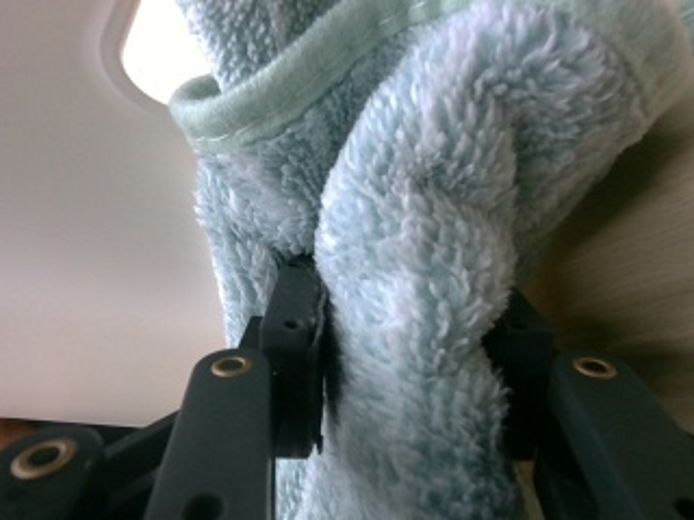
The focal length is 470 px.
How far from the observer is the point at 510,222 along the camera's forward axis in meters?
0.076

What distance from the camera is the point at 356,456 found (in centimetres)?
7.3

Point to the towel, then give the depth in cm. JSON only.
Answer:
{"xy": [415, 269], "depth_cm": 6.7}

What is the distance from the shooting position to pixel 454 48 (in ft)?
0.216

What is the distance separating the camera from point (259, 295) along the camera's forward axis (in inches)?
3.73

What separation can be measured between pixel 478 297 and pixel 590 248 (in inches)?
2.44

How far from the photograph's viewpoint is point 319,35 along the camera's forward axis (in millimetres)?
73

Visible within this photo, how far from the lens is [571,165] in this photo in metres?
0.072

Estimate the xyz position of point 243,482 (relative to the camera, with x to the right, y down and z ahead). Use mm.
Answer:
(-11, 23, 49)

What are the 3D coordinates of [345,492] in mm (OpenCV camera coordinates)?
(0, 38, 76)

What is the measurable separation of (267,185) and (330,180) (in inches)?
0.58

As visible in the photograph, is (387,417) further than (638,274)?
No

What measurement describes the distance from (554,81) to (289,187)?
45mm

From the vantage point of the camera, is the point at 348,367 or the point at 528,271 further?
the point at 528,271

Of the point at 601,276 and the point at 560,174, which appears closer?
the point at 560,174

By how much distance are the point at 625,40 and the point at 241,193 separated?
0.064 m

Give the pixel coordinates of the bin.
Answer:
(35,237)

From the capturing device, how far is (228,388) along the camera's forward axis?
65mm

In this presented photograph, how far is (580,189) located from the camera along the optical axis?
0.080 m
